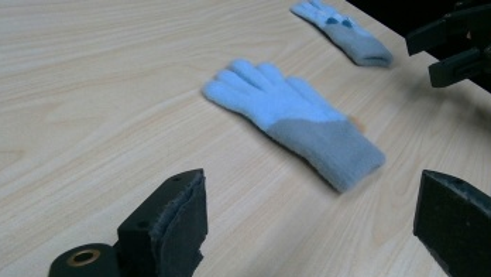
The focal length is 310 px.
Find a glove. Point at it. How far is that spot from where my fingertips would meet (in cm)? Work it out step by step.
Where the fingertips would meet: pixel (312, 187), depth ≈ 11.2 cm
Glove: pixel (275, 101), depth ≈ 21.9 cm
Ahead = object depth − fingertip depth = 21.9 − 11.2 = 10.7 cm
Right of the fingertips ≈ -1.6 cm
Down from the fingertips ≈ -5.5 cm
Distance = √(ahead² + right² + down²) = √(10.7² + (-1.6)² + (-5.5)²) = 12.1 cm
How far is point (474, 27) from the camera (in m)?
0.29
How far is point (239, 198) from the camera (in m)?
0.17
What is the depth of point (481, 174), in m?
0.27
